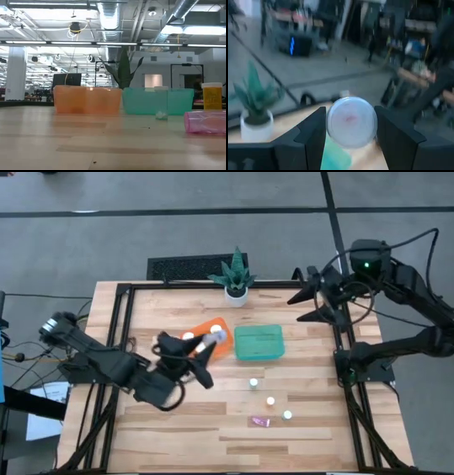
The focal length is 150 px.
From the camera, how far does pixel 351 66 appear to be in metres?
4.22

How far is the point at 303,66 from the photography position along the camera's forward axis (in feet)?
10.91

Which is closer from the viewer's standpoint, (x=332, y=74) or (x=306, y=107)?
(x=306, y=107)

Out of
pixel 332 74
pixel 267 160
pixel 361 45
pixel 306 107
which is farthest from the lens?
pixel 361 45

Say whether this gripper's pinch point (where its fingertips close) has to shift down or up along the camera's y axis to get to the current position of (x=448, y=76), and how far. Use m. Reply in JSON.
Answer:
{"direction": "up", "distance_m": 0.049}

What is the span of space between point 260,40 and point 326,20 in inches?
73.99

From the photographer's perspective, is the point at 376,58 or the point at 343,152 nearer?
the point at 343,152

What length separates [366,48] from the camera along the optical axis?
217.53 inches

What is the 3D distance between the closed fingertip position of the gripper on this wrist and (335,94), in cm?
257.1

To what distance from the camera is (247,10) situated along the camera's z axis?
4.06m

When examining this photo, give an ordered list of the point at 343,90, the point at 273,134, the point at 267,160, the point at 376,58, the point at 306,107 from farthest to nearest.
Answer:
the point at 376,58 → the point at 343,90 → the point at 306,107 → the point at 273,134 → the point at 267,160

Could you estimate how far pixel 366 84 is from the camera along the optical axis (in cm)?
350.1

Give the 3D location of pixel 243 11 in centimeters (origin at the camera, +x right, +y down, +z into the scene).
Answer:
(-264.9, -199.3, 403.6)

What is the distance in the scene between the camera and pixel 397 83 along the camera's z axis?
263.9cm

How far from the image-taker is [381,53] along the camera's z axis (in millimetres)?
4857

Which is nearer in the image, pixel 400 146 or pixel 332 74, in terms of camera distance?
pixel 400 146

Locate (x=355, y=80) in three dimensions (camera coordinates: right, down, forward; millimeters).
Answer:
(322, -111, 3490)

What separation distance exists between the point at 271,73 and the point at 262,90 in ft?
7.95

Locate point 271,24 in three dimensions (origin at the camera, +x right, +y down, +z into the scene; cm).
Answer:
(-167.3, -144.4, 360.1)

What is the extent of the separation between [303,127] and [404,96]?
254.3 cm

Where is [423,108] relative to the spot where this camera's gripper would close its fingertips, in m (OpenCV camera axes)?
(0.302, 0.069, 0.469)

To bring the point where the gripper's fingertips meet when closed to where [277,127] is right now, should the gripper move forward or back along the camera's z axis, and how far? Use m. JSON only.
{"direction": "forward", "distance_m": 0.467}

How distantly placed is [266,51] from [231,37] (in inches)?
41.71

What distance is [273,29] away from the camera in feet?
11.59

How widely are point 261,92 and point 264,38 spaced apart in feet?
12.71

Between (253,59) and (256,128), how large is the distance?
9.796 feet

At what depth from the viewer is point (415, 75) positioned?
6.150ft
